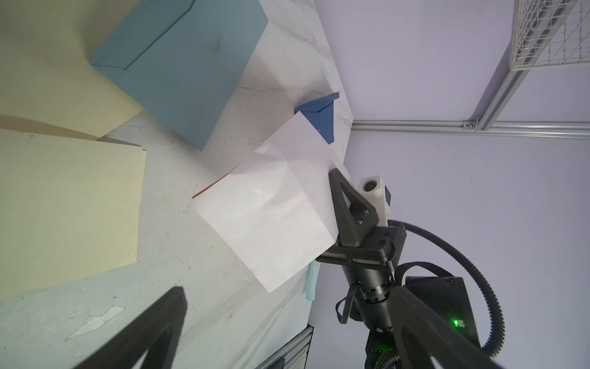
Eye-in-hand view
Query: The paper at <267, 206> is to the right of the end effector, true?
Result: No.
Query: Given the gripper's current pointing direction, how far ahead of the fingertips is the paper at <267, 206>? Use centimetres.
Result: 10.0
